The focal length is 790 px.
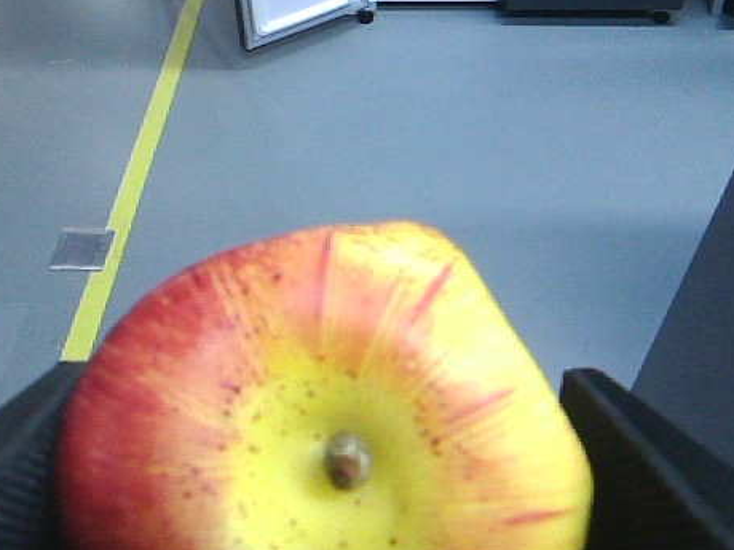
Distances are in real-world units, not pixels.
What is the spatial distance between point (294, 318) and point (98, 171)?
183.0 centimetres

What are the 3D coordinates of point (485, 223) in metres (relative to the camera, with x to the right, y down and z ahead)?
(0.254, -0.110, 1.694)

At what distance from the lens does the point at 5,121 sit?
1.934 metres

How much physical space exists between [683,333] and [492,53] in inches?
48.86

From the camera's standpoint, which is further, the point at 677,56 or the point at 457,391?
the point at 677,56

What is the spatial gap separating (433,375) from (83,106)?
2.055 metres

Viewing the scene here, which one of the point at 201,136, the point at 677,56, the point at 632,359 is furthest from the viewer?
the point at 677,56

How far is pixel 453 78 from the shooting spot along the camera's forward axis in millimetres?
2013

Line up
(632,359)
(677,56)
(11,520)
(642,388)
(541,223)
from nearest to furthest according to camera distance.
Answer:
(11,520), (642,388), (632,359), (541,223), (677,56)

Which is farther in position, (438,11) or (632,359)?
(438,11)

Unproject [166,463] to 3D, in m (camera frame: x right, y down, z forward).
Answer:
(-0.025, 0.023, 0.098)

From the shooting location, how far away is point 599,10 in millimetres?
2188

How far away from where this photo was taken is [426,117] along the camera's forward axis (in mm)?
1919

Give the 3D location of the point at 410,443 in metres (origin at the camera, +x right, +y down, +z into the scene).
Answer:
(0.005, 0.021, 0.099)

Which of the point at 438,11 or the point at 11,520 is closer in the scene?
the point at 11,520

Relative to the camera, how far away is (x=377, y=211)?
172.1 cm

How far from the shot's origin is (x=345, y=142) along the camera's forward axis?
1.859 metres

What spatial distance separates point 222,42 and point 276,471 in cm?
216.9

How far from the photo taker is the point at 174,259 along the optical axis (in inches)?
64.35

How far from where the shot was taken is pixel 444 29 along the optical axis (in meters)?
2.151

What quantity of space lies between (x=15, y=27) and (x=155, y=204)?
2.977ft

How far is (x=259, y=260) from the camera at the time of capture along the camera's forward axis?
107mm

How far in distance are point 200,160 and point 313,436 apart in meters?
1.793
